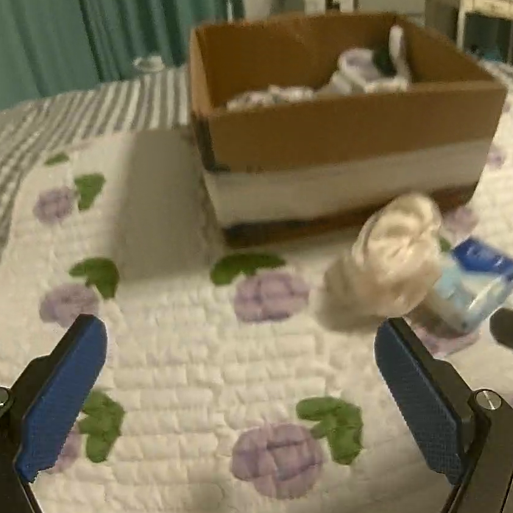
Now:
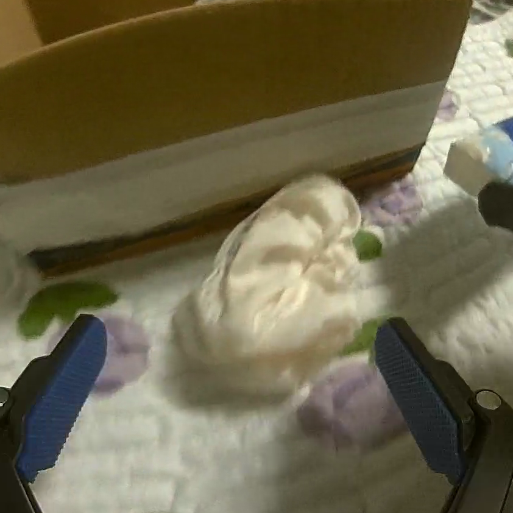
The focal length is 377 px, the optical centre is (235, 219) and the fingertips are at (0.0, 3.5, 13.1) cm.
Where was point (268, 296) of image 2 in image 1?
[391, 252]
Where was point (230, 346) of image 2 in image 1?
[372, 276]
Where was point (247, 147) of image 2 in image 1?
[380, 170]
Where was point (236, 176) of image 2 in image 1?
[368, 188]
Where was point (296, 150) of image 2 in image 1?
[403, 175]
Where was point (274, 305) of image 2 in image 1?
[394, 257]
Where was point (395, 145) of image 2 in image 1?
[462, 180]
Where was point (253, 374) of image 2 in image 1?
[382, 299]
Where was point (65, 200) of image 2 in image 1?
[274, 188]
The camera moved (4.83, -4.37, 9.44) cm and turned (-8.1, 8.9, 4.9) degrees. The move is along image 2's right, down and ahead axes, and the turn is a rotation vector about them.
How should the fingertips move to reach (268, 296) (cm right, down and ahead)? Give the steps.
Same point in image 1: (391, 252)
Lens distortion: small
Corrected for the turn = (391, 252) rotated by (8.1, -8.9, -4.9) degrees = (326, 188)
Shift in y = 188 − 296 = -108 px
Pixels from centre = 188 − 219 = -31 px
Depth = (focal length × move down − pixels from centre × move ahead) / shift = (377 × (-4.37) − (-31) × 9.44) / (-108) = (-1647.49 − (-292.64)) / (-108) = -1354.85 / (-108) = 12.5 cm
Right of the camera = (x − centre x) × depth / focal length = (268 − 235) × 12.5 / 377 = 1.1 cm
Down from the camera = (y − centre y) × depth / focal length = (296 − 219) × 12.5 / 377 = 2.6 cm
Offset = (right, down, depth) − fingertips = (1.1, 2.6, 12.5) − (0.0, 3.5, 13.1) = (1.1, -0.9, -0.6) cm
Between the fingers? yes
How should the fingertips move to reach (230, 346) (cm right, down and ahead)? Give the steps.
Same point in image 1: (372, 276)
Lens distortion: small
Corrected for the turn = (372, 276) rotated by (8.1, -8.9, -4.9) degrees = (310, 212)
Shift in y = 212 − 346 = -134 px
Pixels from centre = 212 − 219 = -7 px
Depth = (focal length × move down − pixels from centre × move ahead) / shift = (377 × (-4.37) − (-7) × 9.44) / (-134) = (-1647.49 − (-66.08)) / (-134) = -1581.41 / (-134) = 11.8 cm
Right of the camera = (x − centre x) × depth / focal length = (230 − 235) × 11.8 / 377 = -0.2 cm
Down from the camera = (y − centre y) × depth / focal length = (346 − 219) × 11.8 / 377 = 4.0 cm
Offset = (right, down, depth) − fingertips = (-0.2, 4.0, 11.8) − (0.0, 3.5, 13.1) = (-0.2, 0.5, -1.3) cm
Between the fingers? yes
